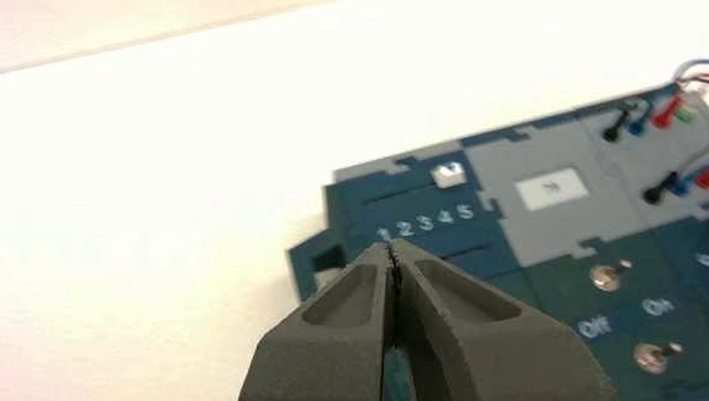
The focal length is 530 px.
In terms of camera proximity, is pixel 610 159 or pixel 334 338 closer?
pixel 334 338

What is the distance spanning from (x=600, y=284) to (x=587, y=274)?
10 millimetres

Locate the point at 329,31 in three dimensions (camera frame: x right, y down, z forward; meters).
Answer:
(-0.028, -0.190, 0.583)

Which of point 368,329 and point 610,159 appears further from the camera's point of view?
point 610,159

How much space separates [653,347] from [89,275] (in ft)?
1.39

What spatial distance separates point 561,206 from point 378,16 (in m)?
0.33

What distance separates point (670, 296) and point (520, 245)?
10.0 centimetres

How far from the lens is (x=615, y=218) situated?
375 mm

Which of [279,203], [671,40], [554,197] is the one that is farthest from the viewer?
[671,40]

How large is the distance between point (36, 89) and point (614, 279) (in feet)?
1.85

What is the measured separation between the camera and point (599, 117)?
0.42 m

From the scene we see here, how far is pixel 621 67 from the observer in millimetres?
559

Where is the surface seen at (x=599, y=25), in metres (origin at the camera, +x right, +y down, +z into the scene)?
(0.279, -0.200, 0.590)

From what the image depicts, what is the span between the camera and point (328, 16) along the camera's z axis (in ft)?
1.95

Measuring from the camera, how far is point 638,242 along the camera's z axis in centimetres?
36.5

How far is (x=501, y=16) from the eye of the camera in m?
0.60

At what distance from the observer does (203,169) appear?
496mm

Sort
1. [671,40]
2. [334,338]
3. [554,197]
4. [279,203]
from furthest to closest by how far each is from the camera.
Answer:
1. [671,40]
2. [279,203]
3. [554,197]
4. [334,338]

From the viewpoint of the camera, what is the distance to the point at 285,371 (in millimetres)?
75

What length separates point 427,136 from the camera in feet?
1.69

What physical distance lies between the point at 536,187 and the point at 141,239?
32.9cm

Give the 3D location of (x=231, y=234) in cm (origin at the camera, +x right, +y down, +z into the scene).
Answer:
(-10.7, 2.9, 46.4)

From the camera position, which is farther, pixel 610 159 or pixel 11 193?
pixel 11 193
